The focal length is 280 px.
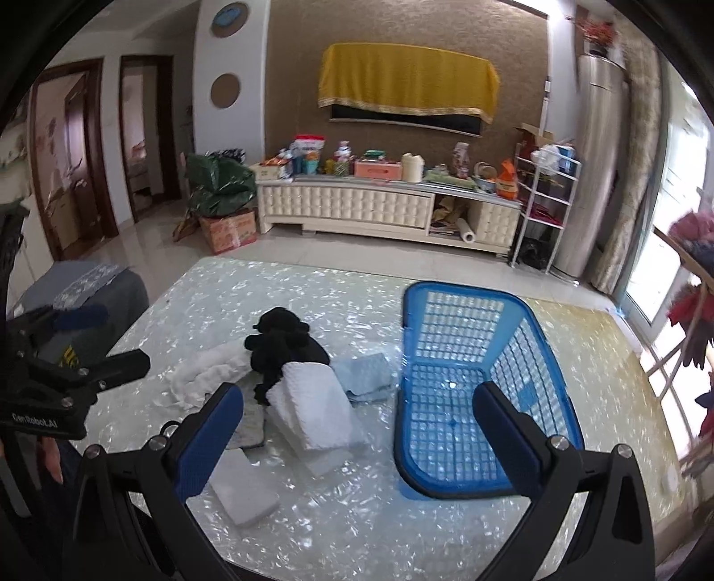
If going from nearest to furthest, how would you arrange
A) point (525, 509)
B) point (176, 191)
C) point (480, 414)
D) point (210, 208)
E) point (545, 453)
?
point (545, 453)
point (480, 414)
point (525, 509)
point (210, 208)
point (176, 191)

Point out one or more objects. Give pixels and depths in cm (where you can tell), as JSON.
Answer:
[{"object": "empty blue basket", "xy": [469, 389]}, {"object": "folded white towel", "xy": [314, 409]}, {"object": "fluffy white cloth", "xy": [207, 373], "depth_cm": 37.0}, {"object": "light blue cloth", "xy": [366, 375], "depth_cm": 39.1}, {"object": "black plush toy", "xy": [283, 342]}]

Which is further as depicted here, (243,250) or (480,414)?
(243,250)

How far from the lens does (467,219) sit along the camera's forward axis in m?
1.76

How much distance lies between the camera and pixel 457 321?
1.149 feet

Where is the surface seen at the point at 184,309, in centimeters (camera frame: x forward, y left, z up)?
(49.0, 37.0, -1.0)

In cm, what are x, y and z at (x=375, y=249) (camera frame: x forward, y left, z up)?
(163.9, -9.7, 33.4)

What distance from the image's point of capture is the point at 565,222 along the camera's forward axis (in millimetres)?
1323

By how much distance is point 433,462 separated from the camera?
28.7 cm

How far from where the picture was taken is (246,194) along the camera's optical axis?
150.5cm

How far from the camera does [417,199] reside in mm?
1523

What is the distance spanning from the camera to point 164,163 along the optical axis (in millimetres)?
2278

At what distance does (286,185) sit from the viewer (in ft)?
5.12

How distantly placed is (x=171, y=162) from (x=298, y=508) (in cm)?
346.3

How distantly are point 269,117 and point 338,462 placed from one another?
2.15m

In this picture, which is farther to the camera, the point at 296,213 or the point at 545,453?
the point at 296,213

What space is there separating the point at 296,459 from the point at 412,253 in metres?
1.48

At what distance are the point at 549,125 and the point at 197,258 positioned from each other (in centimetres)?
254.1
